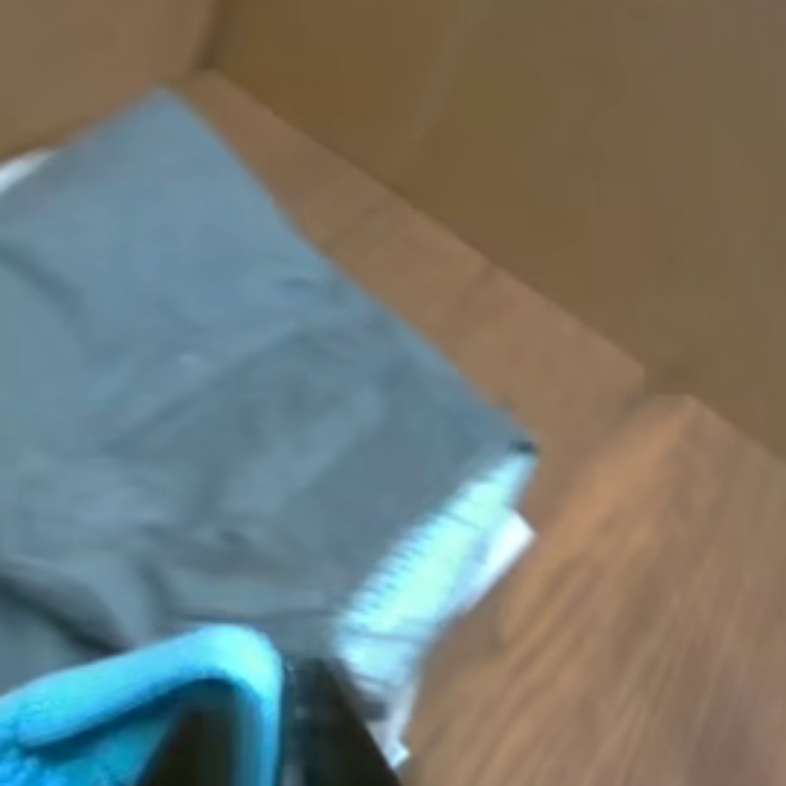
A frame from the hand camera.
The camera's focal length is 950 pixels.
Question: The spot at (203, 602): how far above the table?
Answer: Roughly 11.5 cm

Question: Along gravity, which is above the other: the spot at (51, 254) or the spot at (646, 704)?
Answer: The spot at (51, 254)

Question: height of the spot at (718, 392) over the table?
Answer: Roughly 2.7 cm

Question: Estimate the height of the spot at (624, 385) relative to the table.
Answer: Roughly 0.0 cm

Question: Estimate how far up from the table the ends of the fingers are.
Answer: Roughly 27.6 cm

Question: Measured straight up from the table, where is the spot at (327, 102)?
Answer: Roughly 3.8 cm

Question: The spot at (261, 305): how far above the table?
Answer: Roughly 7.2 cm

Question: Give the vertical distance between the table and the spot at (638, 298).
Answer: Roughly 5.0 cm

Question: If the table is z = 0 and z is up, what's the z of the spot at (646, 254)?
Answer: Roughly 7.7 cm

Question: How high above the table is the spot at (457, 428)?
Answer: Roughly 8.1 cm

